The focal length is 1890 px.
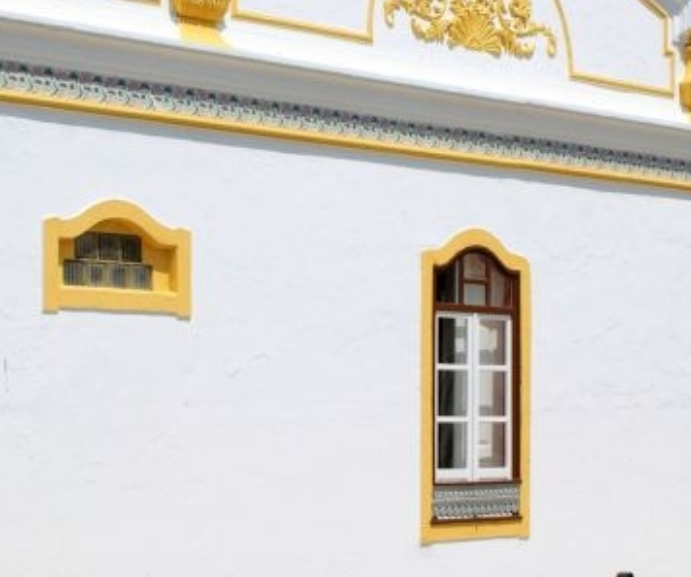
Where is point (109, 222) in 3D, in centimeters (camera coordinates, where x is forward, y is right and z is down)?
(1278, -159, -45)

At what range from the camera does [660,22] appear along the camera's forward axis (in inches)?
675

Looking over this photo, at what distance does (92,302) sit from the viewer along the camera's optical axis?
41.2 feet

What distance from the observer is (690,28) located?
56.5 ft

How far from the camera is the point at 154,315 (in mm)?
12951

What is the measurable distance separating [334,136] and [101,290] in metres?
2.43

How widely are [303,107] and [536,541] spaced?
13.8 ft

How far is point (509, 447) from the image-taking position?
15.4m

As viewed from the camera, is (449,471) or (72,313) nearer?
(72,313)

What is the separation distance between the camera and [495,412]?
609 inches

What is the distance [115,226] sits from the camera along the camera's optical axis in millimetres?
12854

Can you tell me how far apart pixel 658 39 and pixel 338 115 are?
424 cm

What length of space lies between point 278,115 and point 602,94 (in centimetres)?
386

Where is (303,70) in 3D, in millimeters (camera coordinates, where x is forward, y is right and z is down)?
(13797, -305, -1589)

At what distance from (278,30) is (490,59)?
7.60 feet

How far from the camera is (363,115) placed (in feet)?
47.1

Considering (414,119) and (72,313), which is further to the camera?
(414,119)

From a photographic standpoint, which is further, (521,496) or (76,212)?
(521,496)

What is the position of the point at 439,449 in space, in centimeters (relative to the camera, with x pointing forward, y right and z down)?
(1502, 75, 128)

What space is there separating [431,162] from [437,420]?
2.04 meters

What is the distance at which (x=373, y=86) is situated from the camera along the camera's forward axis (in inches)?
564
